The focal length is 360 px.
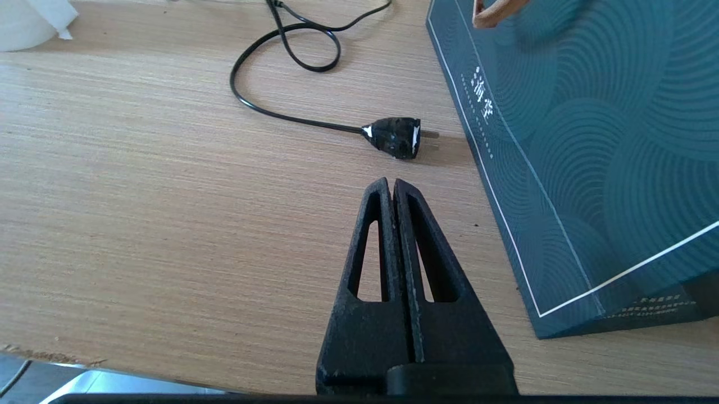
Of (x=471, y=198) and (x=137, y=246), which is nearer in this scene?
(x=137, y=246)

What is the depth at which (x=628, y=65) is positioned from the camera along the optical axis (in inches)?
5.24

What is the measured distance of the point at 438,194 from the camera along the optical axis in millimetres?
256

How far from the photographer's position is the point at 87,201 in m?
0.24

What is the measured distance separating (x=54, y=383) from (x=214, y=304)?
0.08 metres

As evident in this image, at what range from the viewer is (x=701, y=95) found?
110mm

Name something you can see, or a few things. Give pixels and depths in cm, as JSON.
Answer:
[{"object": "chunky plug", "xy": [395, 136], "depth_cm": 25.3}]

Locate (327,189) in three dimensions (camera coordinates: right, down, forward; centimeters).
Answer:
(-2.4, -1.0, 25.2)

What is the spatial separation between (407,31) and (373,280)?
0.824 ft

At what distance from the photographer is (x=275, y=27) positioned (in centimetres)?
34.6

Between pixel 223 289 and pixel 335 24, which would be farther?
pixel 335 24

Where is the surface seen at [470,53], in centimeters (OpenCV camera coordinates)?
(7.7, -10.6, 25.5)

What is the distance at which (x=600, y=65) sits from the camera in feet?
0.48

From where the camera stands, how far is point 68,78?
0.30 m

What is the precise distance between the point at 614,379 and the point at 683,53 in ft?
0.57

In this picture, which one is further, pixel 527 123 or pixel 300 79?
pixel 300 79

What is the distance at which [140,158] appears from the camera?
0.847 ft

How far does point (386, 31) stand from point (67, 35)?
289 millimetres
